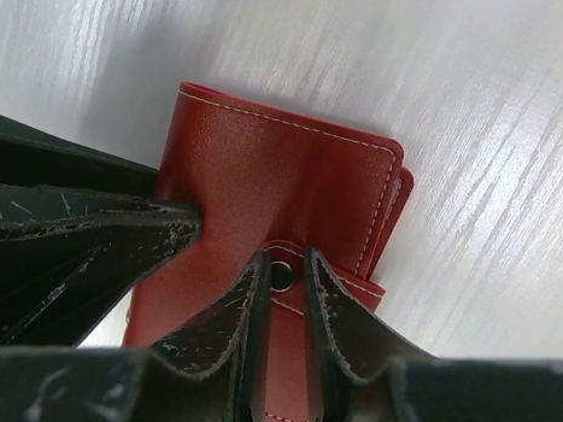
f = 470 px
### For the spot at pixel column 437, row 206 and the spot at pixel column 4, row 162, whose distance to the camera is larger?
The spot at pixel column 437, row 206 is more distant.

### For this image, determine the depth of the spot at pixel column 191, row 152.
Depth: 15.1 cm.

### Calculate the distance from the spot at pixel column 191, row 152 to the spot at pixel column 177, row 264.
Just about 3.9 cm.

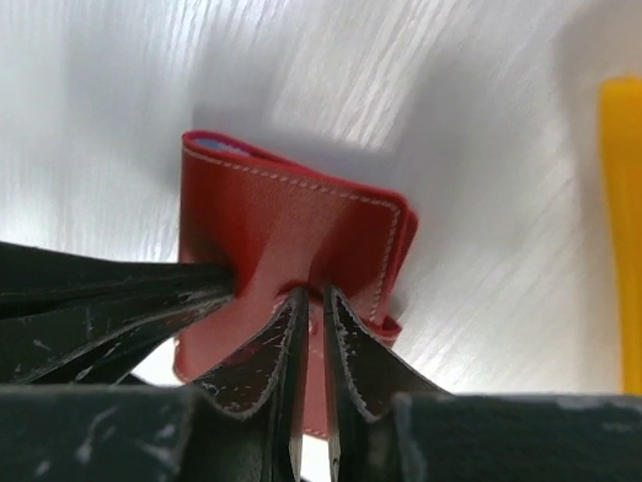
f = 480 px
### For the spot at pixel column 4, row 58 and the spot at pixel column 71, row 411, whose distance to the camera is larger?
The spot at pixel column 4, row 58 is more distant.

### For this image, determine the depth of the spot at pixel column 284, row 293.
Depth: 16.4 cm.

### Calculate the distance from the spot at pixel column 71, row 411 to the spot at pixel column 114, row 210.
Just about 17.2 cm.

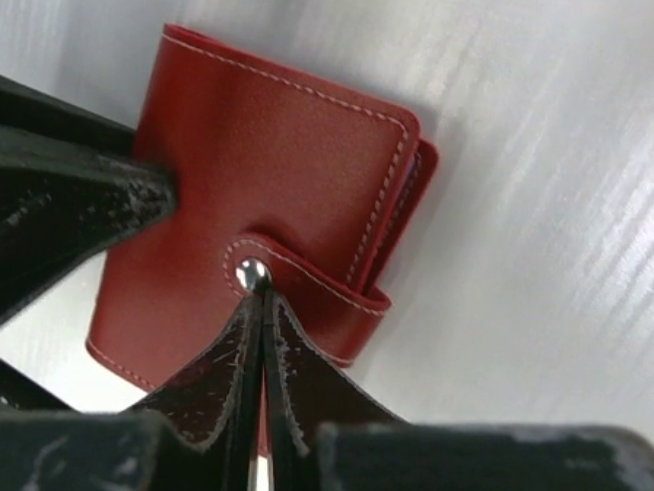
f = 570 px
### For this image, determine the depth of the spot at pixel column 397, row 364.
Depth: 16.3 cm.

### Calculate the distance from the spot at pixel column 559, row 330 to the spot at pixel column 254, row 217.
Just about 8.1 cm.

